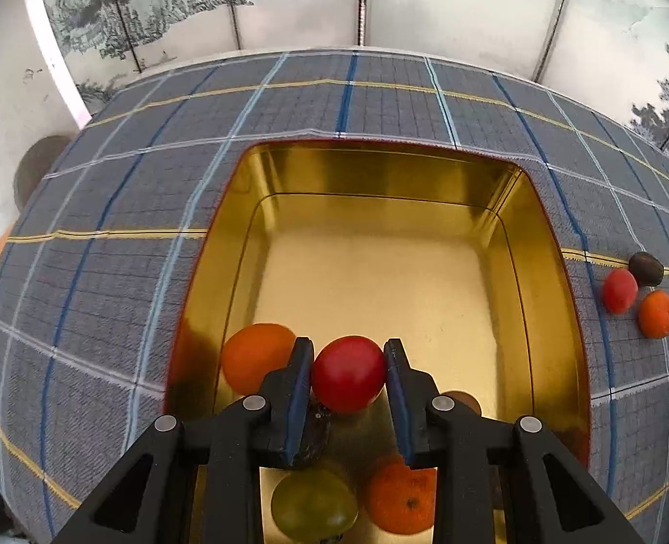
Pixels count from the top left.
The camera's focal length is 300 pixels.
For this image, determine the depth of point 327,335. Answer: I'd estimate 15.4 centimeters.
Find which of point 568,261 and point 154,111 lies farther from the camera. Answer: That's point 154,111.
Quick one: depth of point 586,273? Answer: It's about 16.5 centimeters away.
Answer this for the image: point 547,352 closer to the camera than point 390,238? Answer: Yes.
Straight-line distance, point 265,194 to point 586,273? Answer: roughly 24.4 centimeters
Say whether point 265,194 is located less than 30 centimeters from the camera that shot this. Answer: Yes.
